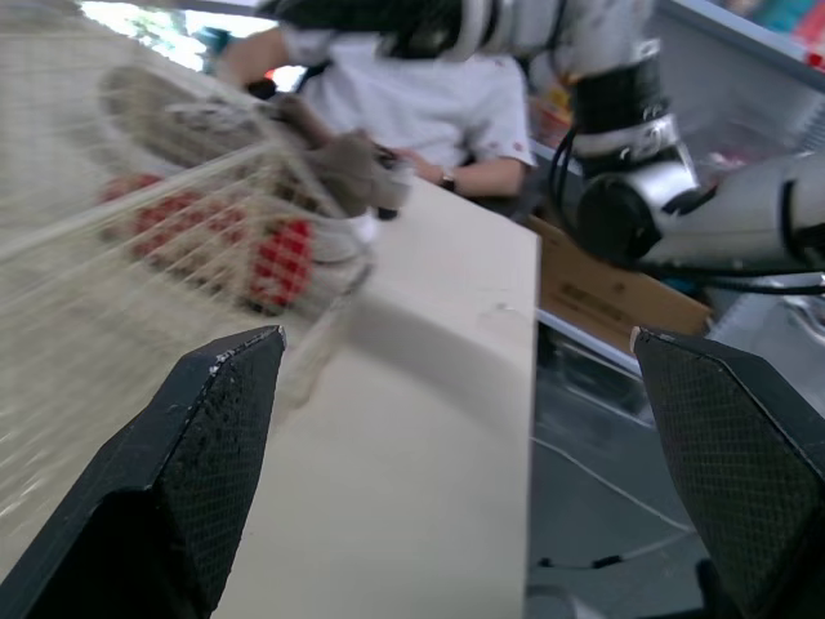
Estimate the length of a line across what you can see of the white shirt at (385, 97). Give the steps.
Actual span ≈ 46.2 cm
Opposite edges: (306, 85), (527, 119)
Span in pixels = √((527 - 306)² + (119 - 85)²) = 224 px
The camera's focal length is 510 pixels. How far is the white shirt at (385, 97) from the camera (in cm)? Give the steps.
Depth = focal length × actual span / span in pixels = 510 × 46.2 / 224 = 105.2 cm
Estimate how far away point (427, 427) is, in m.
0.343
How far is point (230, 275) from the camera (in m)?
0.339
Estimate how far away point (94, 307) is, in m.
0.304
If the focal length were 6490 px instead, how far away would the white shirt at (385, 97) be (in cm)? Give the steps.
Depth = focal length × actual span / span in pixels = 6490 × 46.2 / 224 = 1338.6 cm
